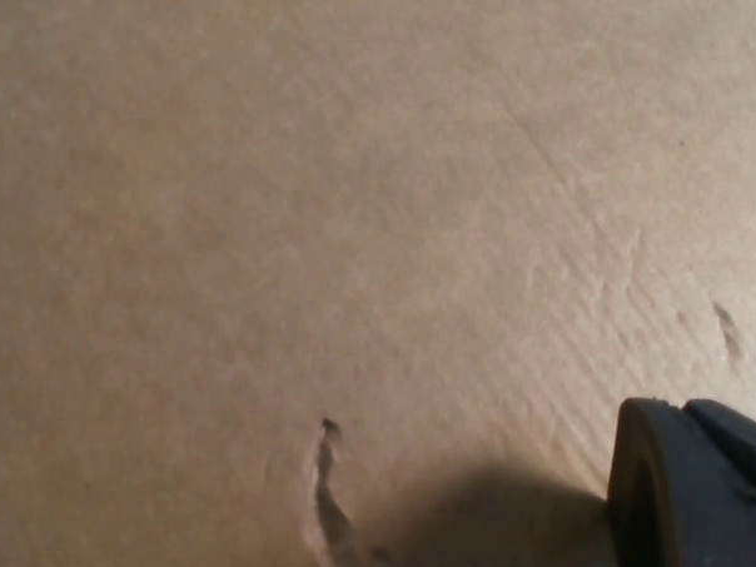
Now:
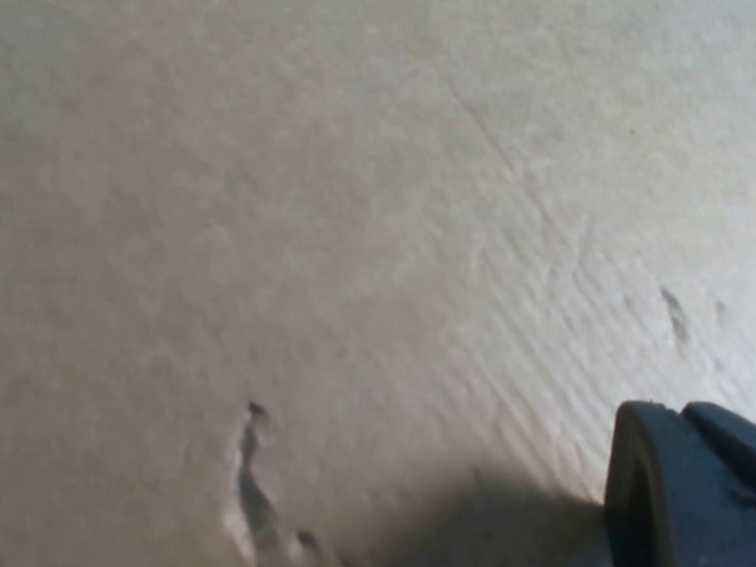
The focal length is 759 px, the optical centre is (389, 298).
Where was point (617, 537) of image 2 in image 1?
on the gripper
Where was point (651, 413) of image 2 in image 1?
on the gripper
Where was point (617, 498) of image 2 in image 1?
on the gripper
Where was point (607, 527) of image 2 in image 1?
on the gripper
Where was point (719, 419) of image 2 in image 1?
on the gripper
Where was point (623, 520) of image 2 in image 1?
on the gripper
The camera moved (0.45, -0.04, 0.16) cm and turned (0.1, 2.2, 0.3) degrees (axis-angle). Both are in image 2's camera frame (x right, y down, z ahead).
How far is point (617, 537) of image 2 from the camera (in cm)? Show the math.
Same point in image 1: it moves with the camera, so can't triangulate
Depth by eye ≈ 11.3 cm
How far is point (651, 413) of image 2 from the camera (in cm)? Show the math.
Same point in image 1: it moves with the camera, so can't triangulate
Depth by eye ≈ 11.2 cm
